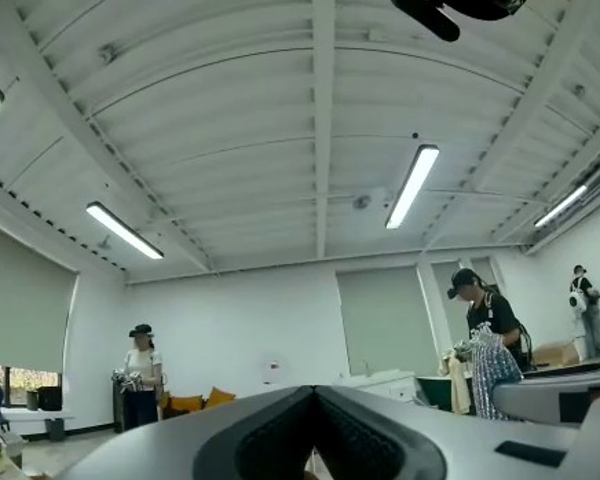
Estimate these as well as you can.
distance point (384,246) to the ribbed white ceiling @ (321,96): 251.9 cm
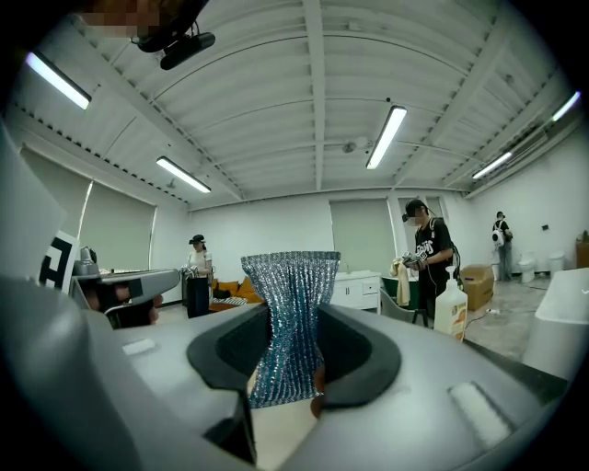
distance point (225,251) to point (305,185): 241.8 cm
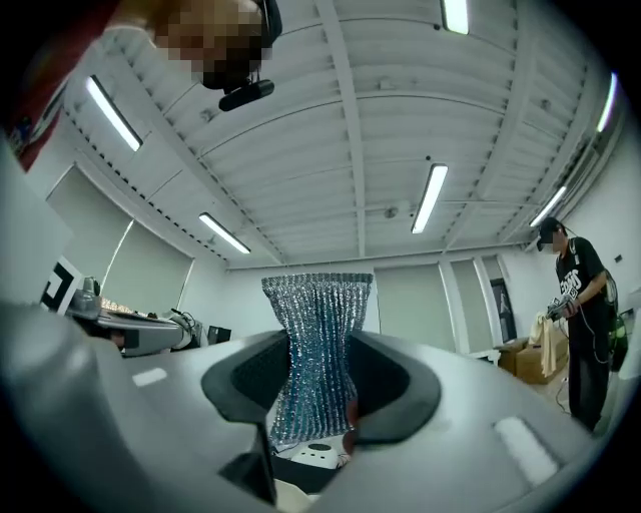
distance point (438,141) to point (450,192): 86.8 cm
